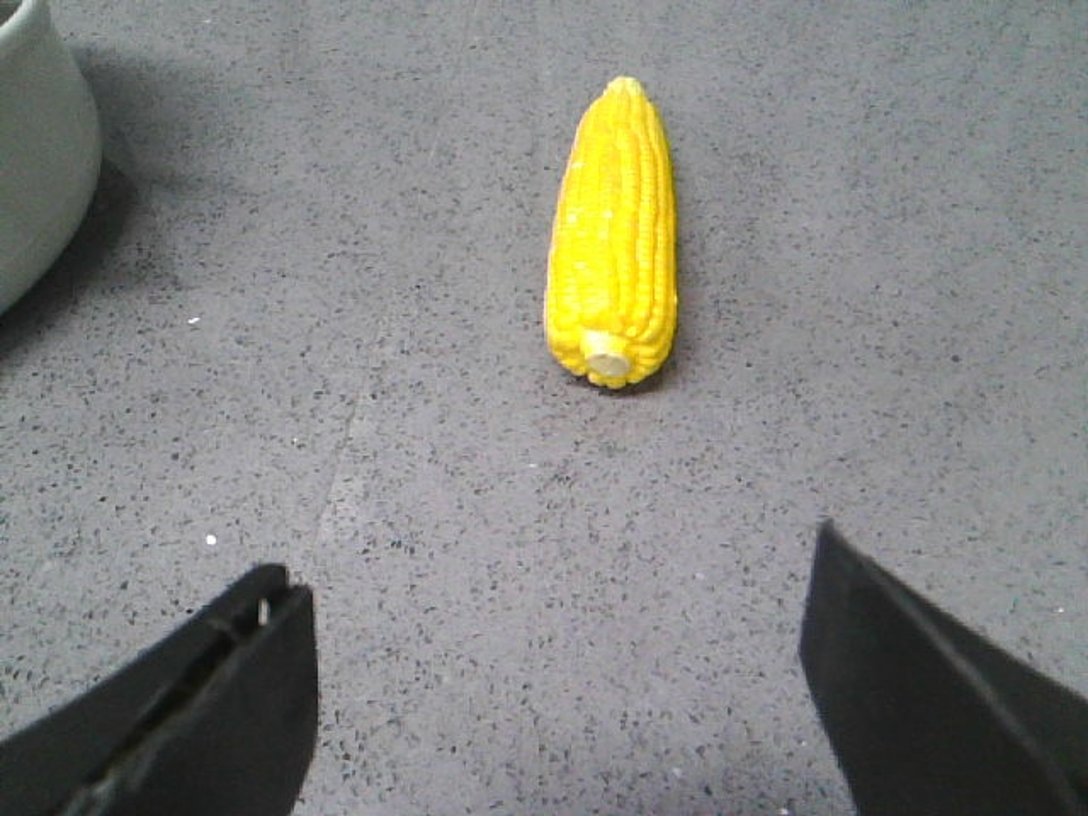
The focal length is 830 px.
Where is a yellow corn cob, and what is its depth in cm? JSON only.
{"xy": [609, 301], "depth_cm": 30.3}
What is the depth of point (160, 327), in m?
0.357
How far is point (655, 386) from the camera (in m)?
0.336
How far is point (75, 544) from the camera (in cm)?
29.7
